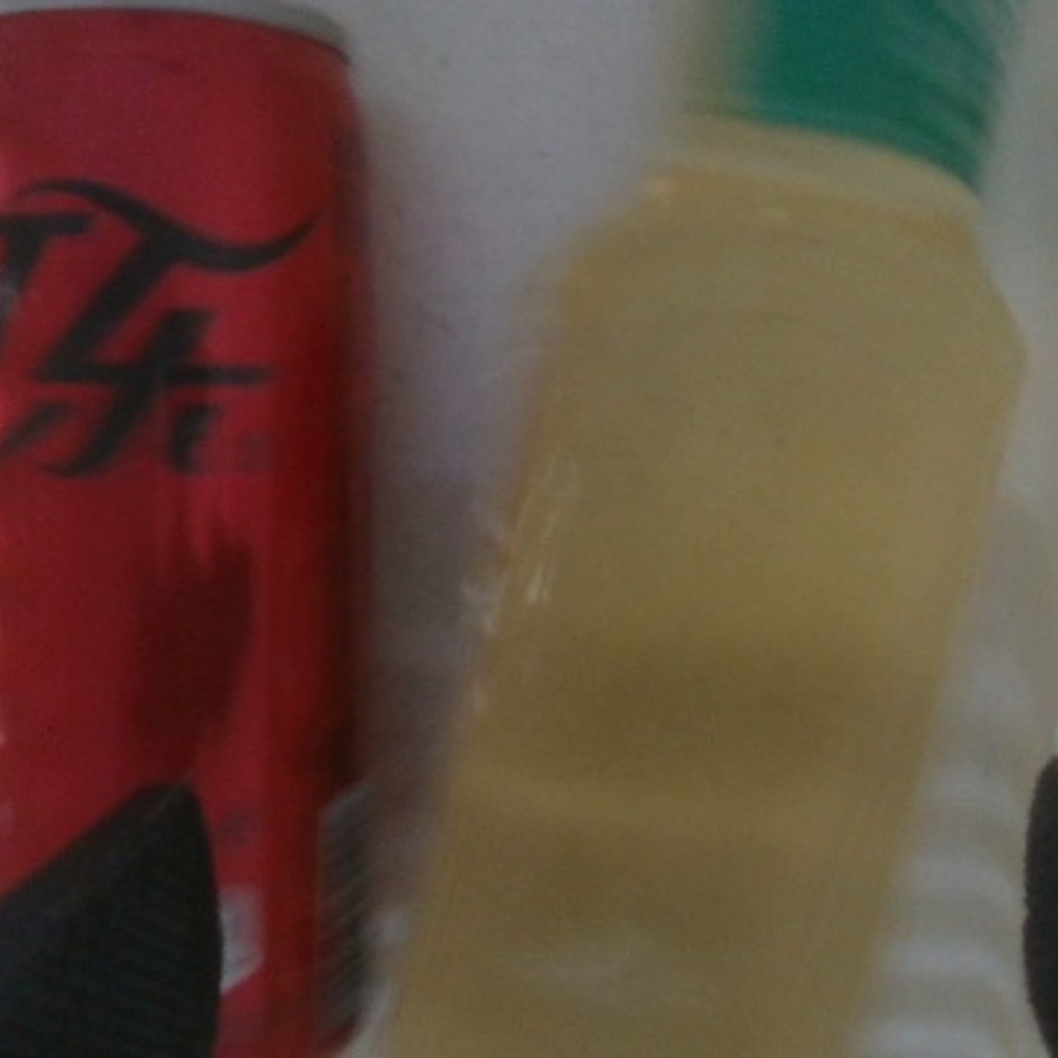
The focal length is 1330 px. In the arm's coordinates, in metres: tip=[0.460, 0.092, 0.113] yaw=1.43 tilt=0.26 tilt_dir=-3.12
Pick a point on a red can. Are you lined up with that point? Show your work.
Red can: at (154, 504)
Going straight down, the gripper lands at: (625, 727)
Error right in the image: about -0.058 m
Error up in the image: about 0.031 m
Image right, in the arm's axes = (cos(yaw), sin(yaw)) = (cos(1.43), sin(1.43)) = (0.140, 0.990)
Image up, in the arm's axes = (-sin(yaw), cos(yaw)) = (-0.990, 0.140)
Move = error right * image right + error up * image up = -0.058 * (0.140, 0.990) + 0.031 * (-0.990, 0.140) = (-0.039, -0.053) m
Target = tip + move = (0.460, 0.092) + (-0.039, -0.053) = (0.421, 0.039) m
Distance to move = sqrt((-0.039)^2 + (-0.053)^2) = 0.066 m
Lined up (within 0.02 m)? 0.066 >= 0.02, so no
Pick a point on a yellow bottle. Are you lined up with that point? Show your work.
Yellow bottle: at (739, 615)
Going straight down, the gripper lands at: (625, 727)
Error right in the image: about 0.015 m
Error up in the image: about 0.014 m
Image right, in the arm's axes = (cos(yaw), sin(yaw)) = (cos(1.43), sin(1.43)) = (0.140, 0.990)
Image up, in the arm's axes = (-sin(yaw), cos(yaw)) = (-0.990, 0.140)
Move = error right * image right + error up * image up = 0.015 * (0.140, 0.990) + 0.014 * (-0.990, 0.140) = (-0.012, 0.017) m
Target = tip + move = (0.460, 0.092) + (-0.012, 0.017) = (0.448, 0.109) m
Distance to move = sqrt((-0.012)^2 + 0.017^2) = 0.021 m
Lined up (within 0.02 m)? 0.021 >= 0.02, so no
